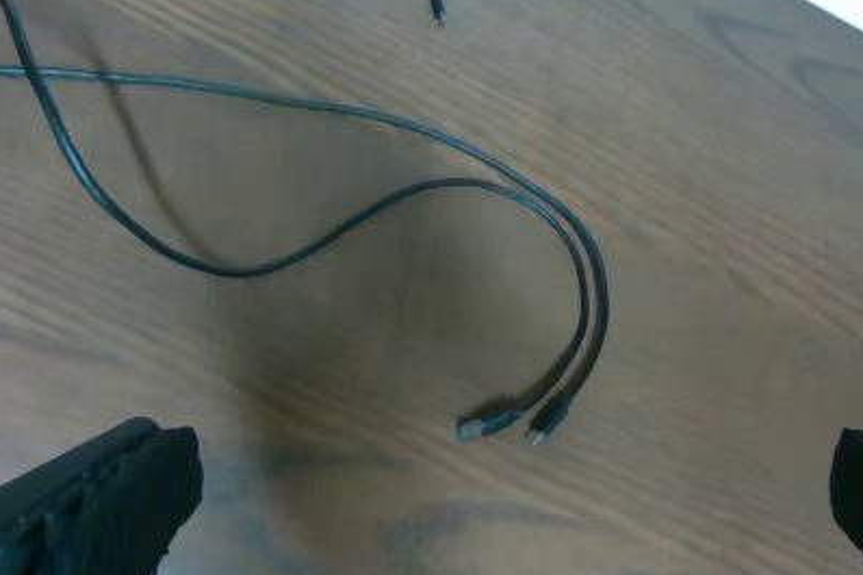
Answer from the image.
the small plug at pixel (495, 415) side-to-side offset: Left 14 millimeters
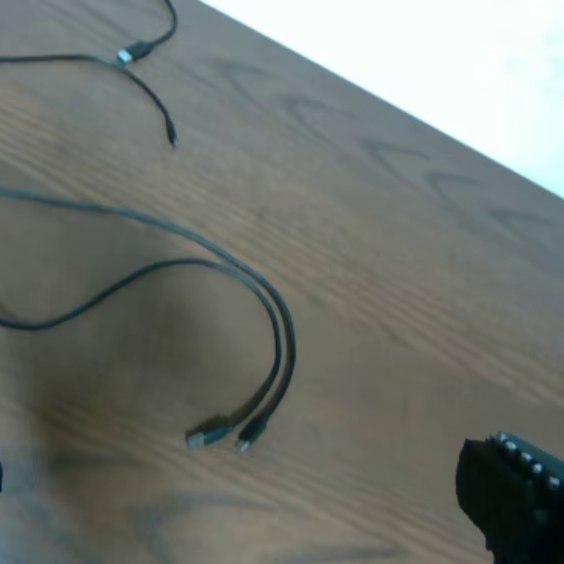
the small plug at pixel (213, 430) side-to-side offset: Left 14 millimeters
